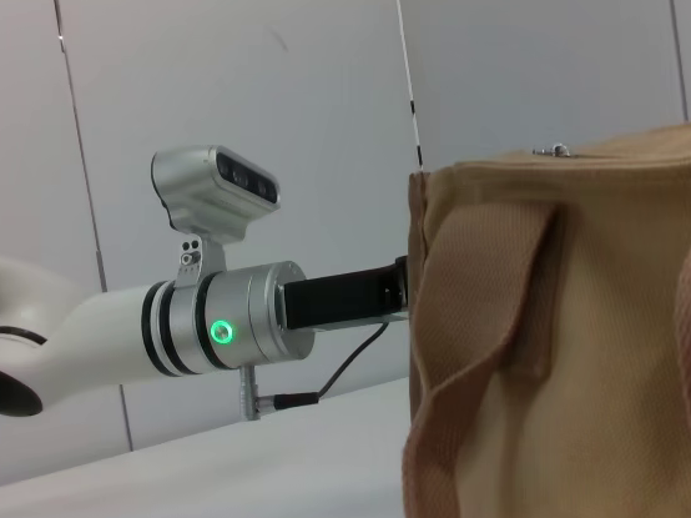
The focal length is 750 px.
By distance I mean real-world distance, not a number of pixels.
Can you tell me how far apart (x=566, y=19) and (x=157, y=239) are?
0.491 metres

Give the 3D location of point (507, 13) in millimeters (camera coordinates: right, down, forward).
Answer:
(171, -260, 794)

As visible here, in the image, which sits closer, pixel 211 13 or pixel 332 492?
pixel 332 492

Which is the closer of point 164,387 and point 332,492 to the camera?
point 332,492

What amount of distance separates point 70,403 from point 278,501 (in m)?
0.326

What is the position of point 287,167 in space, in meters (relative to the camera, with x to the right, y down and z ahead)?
(-0.070, -0.110, 0.911)

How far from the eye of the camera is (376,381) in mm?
959

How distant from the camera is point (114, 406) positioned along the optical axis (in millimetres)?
844

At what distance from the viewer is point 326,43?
3.036 feet

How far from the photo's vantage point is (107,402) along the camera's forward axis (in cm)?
84.2

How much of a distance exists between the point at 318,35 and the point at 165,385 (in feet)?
1.484

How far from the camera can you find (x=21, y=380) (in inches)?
19.68

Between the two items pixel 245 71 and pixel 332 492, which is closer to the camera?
pixel 332 492

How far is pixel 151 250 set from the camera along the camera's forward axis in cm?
85.6

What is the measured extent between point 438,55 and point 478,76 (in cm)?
7.9

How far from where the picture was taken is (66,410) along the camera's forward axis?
2.718ft

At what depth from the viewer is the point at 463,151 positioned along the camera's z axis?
893 millimetres

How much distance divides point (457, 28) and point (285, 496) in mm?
552

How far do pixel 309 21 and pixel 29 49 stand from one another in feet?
1.036

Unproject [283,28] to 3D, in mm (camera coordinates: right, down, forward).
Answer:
(-74, -276, 904)

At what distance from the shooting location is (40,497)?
731 millimetres
